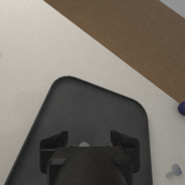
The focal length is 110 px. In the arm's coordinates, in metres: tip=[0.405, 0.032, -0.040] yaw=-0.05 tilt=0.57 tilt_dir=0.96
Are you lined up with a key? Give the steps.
Key: at (174, 171)
Spot straight below the gripper: (79, 140)
Error right in the picture ~ 0.205 m
Error up in the picture ~ -0.056 m
Picture right, in the arm's axes = (cos(yaw), sin(yaw)) = (cos(-0.05), sin(-0.05)) = (0.999, -0.050)
Picture up, in the arm's axes = (-sin(yaw), cos(yaw)) = (0.050, 0.999)
Move = error right * picture right + error up * picture up = 0.205 * (0.999, -0.050) + (-0.056) * (0.050, 0.999) = (0.202, -0.066) m
Target = tip + move = (0.405, 0.032) + (0.202, -0.066) = (0.607, -0.034) m
Distance to move = sqrt(0.202**2 + (-0.066)**2) = 0.213 m
Lined up (within 0.02 m)? 0.213 >= 0.02, so no
